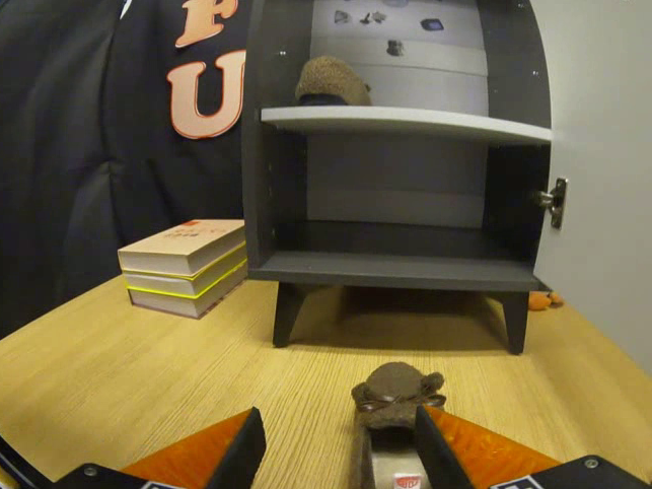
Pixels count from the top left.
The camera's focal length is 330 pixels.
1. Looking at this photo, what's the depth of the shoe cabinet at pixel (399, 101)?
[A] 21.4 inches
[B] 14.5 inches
[A] 21.4 inches
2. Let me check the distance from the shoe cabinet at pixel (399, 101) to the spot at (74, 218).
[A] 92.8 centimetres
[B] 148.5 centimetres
[A] 92.8 centimetres
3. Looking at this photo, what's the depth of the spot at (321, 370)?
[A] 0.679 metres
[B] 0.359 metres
[B] 0.359 metres
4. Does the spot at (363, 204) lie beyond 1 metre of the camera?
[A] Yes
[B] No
[B] No
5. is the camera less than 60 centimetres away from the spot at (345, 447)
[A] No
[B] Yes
[B] Yes
